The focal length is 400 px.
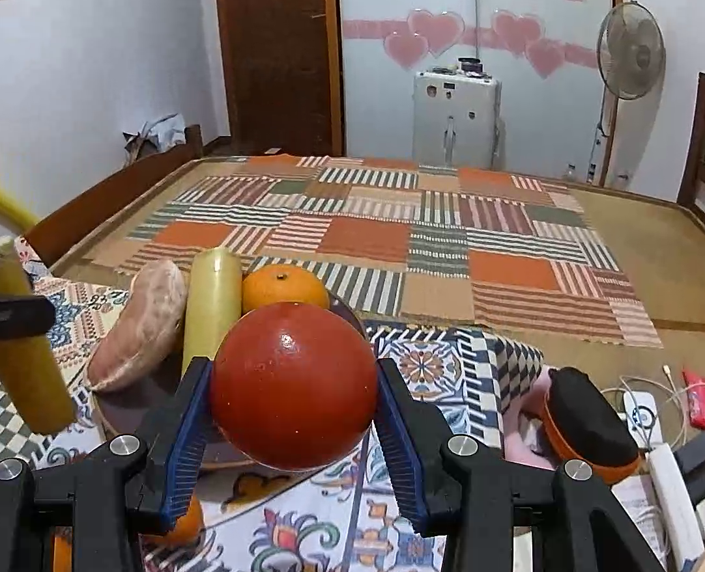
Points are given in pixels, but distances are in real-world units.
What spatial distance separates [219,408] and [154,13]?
2.480 m

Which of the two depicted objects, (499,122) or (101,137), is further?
(499,122)

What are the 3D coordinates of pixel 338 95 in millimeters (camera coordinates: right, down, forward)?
(-47, -973, 1907)

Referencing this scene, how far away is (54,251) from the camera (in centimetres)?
73.5

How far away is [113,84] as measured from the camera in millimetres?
1530

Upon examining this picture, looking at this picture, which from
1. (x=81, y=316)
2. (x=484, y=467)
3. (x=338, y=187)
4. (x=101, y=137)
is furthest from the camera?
(x=101, y=137)

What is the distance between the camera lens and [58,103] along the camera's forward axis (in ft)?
3.980

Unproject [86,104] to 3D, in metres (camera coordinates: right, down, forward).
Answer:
(-1.162, -0.824, 1.385)

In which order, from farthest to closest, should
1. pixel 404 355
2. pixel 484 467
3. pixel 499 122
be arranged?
pixel 499 122 → pixel 404 355 → pixel 484 467

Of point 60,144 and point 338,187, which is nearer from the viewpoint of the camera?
point 338,187

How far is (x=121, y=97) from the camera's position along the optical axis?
161.7cm

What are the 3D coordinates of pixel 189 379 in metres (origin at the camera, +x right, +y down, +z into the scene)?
(-0.042, 0.025, 0.098)

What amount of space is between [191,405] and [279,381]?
23 mm

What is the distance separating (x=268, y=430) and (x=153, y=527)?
1.47 inches

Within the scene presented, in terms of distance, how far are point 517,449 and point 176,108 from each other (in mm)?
2494

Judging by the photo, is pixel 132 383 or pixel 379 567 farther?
pixel 132 383

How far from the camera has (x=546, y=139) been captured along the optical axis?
184.8 centimetres

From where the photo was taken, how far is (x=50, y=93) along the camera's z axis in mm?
1151

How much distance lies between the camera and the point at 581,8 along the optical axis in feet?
4.661

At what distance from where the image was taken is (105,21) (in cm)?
134.7

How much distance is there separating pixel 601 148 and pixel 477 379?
1.921 metres

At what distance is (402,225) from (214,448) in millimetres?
754

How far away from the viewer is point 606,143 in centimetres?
157.2
